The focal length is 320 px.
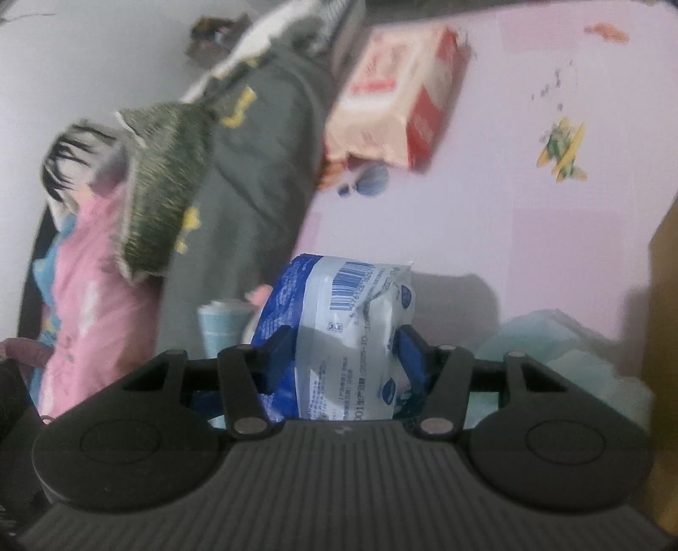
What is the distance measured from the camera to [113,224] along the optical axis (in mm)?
546

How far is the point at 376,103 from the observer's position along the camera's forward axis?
29.8cm

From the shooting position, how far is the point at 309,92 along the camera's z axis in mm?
347

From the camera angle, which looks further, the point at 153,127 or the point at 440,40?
the point at 153,127

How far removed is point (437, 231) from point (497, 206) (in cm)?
6.0

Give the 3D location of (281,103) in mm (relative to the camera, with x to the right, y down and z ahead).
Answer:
(-82, -208, 345)

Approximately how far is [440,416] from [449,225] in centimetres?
23.2

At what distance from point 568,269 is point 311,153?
0.284m

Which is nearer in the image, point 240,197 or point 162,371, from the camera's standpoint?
point 162,371

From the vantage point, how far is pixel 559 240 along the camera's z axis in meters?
0.208

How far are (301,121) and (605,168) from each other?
0.320 metres

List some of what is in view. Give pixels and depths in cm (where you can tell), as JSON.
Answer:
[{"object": "cardboard box wall", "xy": [663, 297]}, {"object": "bed", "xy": [487, 169], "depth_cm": 26.3}, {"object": "towel", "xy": [223, 326]}]

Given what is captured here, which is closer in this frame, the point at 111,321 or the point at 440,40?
the point at 440,40

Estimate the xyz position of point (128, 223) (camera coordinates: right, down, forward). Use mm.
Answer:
(-386, -86, 455)

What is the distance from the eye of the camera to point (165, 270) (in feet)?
1.428

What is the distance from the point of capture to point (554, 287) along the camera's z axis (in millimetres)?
202

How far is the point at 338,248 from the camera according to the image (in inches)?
13.19

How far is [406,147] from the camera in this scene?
10.86 inches
